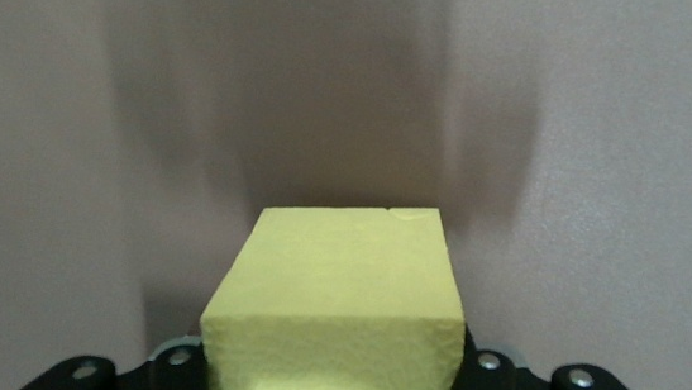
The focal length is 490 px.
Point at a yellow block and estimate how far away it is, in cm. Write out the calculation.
Position in the image: (333, 322)
Edge pixels: (201, 325), (463, 325)
Apparent size = 463 − 201 = 262 px
Physical size ≈ 5.7 cm
Depth = focal length × physical size ÷ apparent size = 490 × 5.7 ÷ 262 = 10.7 cm
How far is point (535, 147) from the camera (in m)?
0.157
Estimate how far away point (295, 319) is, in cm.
10.6
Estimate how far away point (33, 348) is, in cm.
21.5
